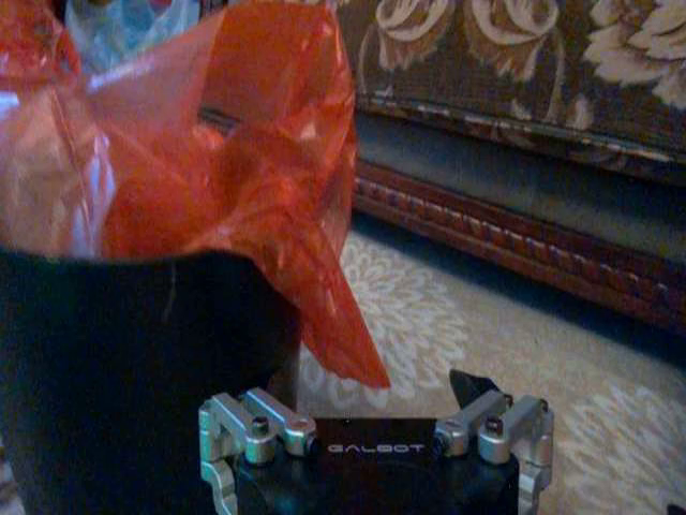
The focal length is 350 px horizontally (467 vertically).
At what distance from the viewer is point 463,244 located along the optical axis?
707mm

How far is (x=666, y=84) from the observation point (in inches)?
17.98

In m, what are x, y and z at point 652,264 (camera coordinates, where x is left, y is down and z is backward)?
(-0.510, 0.001, -0.576)

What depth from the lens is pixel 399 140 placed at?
0.733 m

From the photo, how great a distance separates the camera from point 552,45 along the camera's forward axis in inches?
19.94

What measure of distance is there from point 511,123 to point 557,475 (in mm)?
383

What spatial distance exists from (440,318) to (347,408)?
10.84 inches

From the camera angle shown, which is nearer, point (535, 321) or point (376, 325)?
point (376, 325)

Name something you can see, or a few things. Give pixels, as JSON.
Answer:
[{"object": "trash bin", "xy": [128, 365]}, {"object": "garbage bag", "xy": [204, 161]}]

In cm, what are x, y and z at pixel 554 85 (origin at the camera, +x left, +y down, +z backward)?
(-30.7, -19.7, -50.9)

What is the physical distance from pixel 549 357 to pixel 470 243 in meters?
0.211

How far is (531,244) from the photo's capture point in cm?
65.1

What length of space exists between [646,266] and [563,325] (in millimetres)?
168

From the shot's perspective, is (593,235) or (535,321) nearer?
(593,235)

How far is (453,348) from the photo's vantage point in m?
0.612

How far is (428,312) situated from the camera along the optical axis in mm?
684

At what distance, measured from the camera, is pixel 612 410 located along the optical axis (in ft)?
1.772
